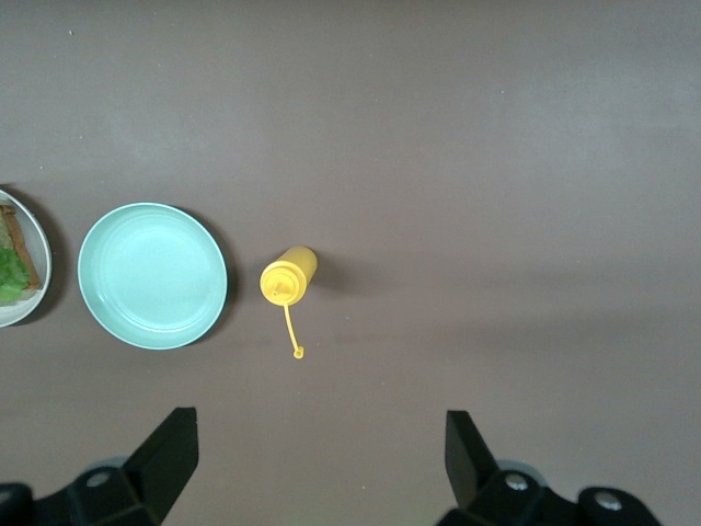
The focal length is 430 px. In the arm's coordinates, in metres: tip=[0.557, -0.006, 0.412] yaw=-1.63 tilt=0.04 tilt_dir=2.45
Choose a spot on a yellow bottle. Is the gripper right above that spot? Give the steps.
Yellow bottle: at (286, 278)
Where the gripper would land: (349, 263)
Offset right in the image ≈ -0.060 m
Offset up in the image ≈ 0.007 m (measured parallel to the ground, though from here the point appears below the landing spot)
Image right, in the arm's axes = (cos(yaw), sin(yaw)) = (cos(-1.63), sin(-1.63)) = (-0.059, -0.998)
Image up, in the arm's axes = (-sin(yaw), cos(yaw)) = (0.998, -0.059)
Move = offset right × image right + offset up × image up = -0.060 × (-0.059, -0.998) + 0.007 × (0.998, -0.059) = (0.011, 0.059) m
Target = tip + move = (0.557, -0.006) + (0.011, 0.059) = (0.568, 0.053) m
Distance to move = √(0.011² + 0.059²) = 0.060 m
Lined up (within 0.02 m)? 0.060 ≥ 0.02, so no
